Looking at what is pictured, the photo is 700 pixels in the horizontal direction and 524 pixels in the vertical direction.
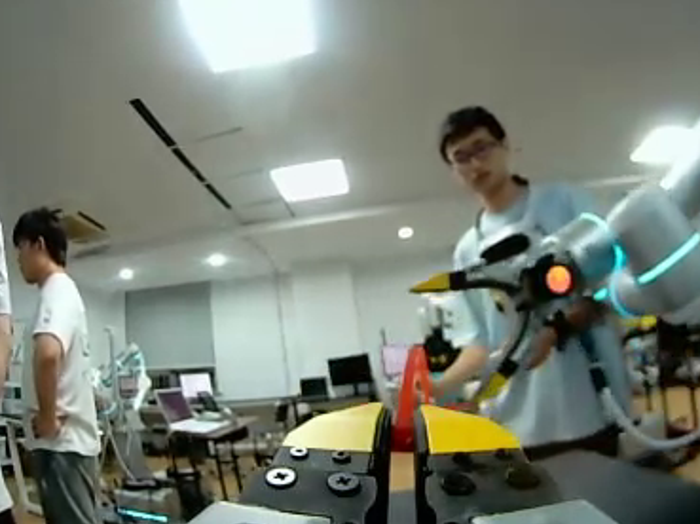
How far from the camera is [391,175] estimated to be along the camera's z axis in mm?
3482

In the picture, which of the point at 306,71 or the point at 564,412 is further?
the point at 306,71

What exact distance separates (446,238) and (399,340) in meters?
1.459

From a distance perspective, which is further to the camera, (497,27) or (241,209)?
(241,209)

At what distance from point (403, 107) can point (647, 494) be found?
8.368ft

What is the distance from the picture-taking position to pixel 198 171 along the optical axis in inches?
117.53

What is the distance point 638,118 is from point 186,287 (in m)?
5.836

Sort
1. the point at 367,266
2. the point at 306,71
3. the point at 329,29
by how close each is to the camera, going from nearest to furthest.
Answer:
the point at 329,29 → the point at 306,71 → the point at 367,266

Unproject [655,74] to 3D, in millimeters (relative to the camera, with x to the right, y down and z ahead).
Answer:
(2250, -1391, 2121)

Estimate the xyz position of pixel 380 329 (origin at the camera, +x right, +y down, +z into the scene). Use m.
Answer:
(0.375, 0.860, 5.073)

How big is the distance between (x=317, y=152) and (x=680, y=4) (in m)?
2.790

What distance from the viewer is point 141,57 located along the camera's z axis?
174.9cm

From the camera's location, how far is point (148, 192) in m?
3.144

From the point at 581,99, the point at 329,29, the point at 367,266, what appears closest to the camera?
the point at 329,29

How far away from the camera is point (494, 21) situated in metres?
1.789

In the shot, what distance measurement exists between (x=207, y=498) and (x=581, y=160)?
4540 millimetres

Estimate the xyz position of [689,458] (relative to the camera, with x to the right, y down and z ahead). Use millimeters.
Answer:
(1965, 1266, 1555)

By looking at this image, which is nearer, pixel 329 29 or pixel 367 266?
pixel 329 29

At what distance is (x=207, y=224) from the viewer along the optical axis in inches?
155.23

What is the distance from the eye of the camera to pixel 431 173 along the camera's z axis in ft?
11.599

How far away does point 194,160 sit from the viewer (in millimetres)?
2817

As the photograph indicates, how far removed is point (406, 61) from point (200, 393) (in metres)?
3.827

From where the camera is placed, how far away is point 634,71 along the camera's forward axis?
211.0 centimetres
